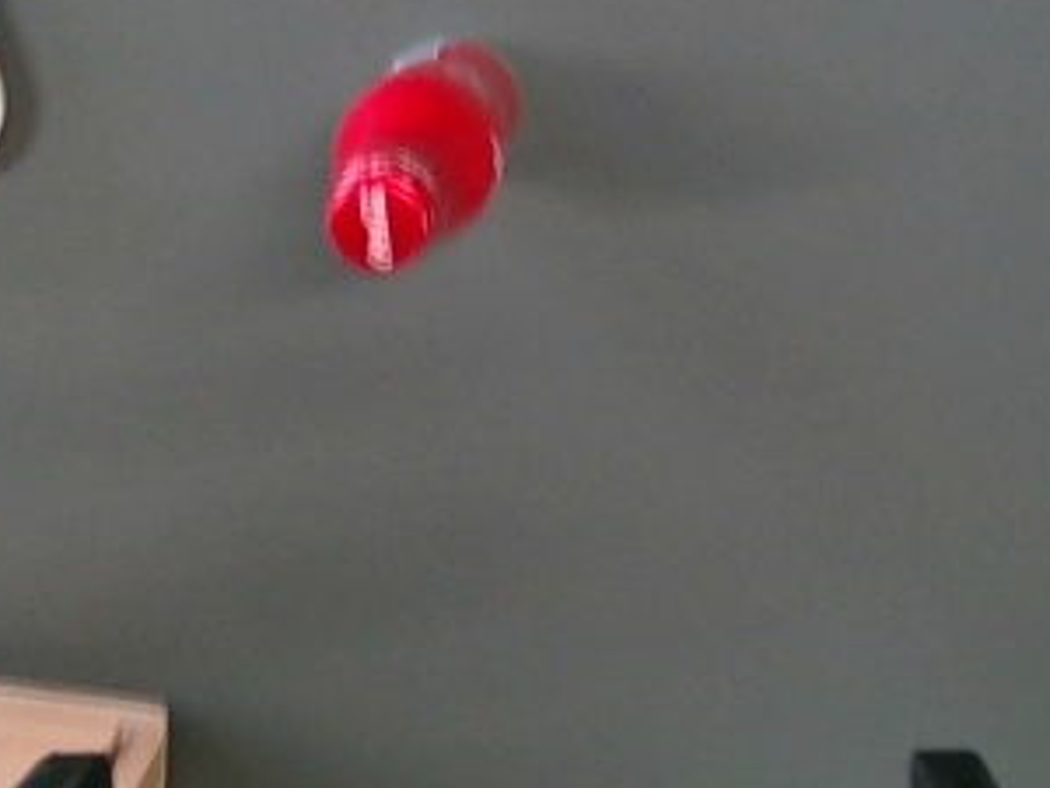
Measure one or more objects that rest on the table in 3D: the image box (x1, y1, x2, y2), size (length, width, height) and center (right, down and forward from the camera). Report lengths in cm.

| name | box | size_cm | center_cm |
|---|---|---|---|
| red bottle | [329, 42, 518, 273] | [4.2, 3.8, 18.6] | [-2.7, -8.4, 41.4] |

